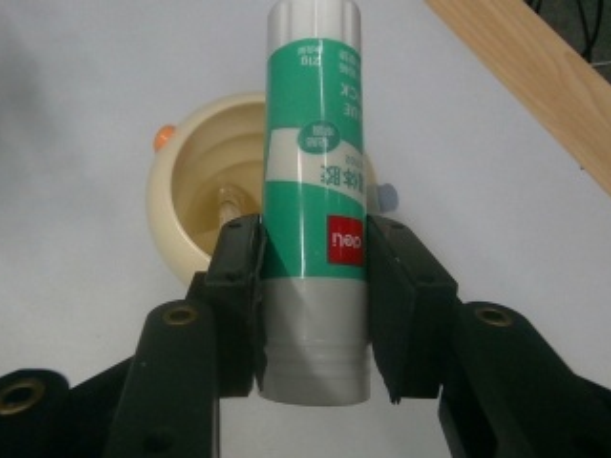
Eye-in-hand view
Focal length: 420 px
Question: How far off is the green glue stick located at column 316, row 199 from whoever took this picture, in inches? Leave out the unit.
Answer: 3.4

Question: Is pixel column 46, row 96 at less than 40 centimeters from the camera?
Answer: yes

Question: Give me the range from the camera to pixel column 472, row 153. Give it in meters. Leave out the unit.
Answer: 0.302

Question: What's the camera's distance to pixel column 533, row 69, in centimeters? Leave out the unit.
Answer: 35.5

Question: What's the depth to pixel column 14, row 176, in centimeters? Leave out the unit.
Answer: 25.8

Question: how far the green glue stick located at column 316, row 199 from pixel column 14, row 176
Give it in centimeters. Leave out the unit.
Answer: 26.1

